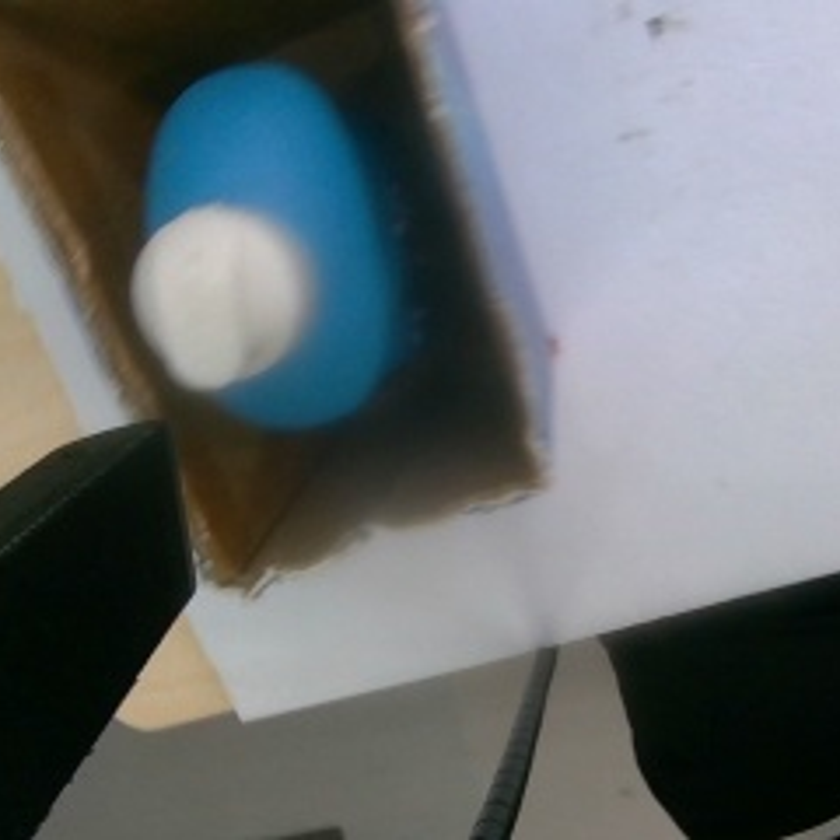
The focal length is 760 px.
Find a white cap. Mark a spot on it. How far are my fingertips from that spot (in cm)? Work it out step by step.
Where the fingertips would meet: at (552, 464), depth ≈ 11.2 cm
White cap: at (222, 295), depth ≈ 13.5 cm
Ahead = object depth − fingertip depth = 13.5 − 11.2 = 2.3 cm
Right of the fingertips ≈ -5.7 cm
Down from the fingertips ≈ -2.9 cm
Distance = √(ahead² + right² + down²) = √(2.3² + (-5.7)² + (-2.9)²) = 6.8 cm
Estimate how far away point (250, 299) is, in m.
0.138
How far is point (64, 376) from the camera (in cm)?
35.8
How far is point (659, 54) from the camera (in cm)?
29.8
